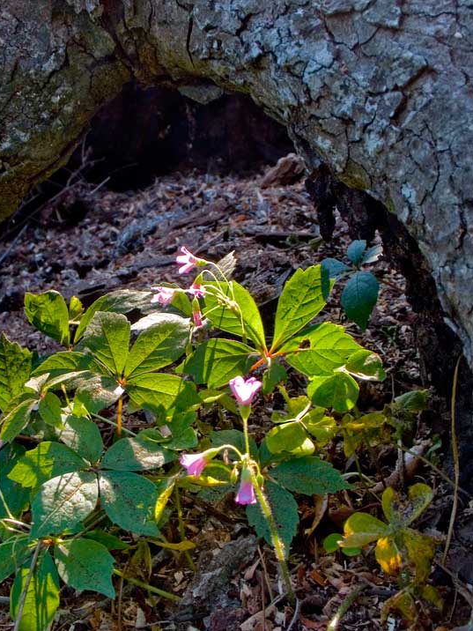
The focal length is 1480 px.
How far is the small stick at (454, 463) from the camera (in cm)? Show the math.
Opposite edges: (458, 358), (446, 558)
Real size ≈ 12.9 cm
Size in the image = √((458 - 446)² + (558 - 358)²) = 200 px
Depth = focal length · real size / size in the image = 1480 · 12.9 / 200 = 95.5 cm
